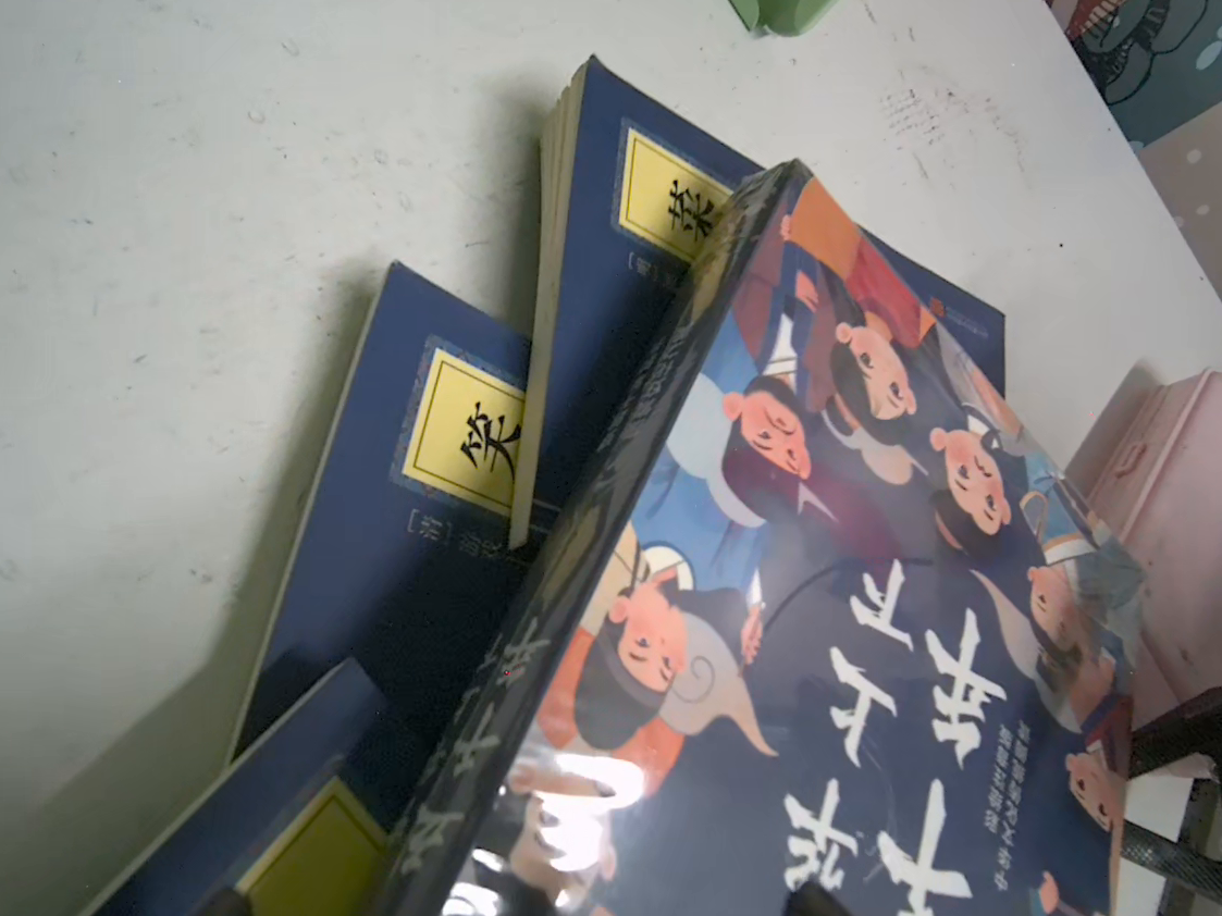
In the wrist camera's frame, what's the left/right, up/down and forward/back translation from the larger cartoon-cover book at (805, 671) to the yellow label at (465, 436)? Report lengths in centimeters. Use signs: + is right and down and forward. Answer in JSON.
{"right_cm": -7.1, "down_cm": -4.7, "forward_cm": 1.7}
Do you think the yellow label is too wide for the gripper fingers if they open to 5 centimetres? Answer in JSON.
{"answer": false}
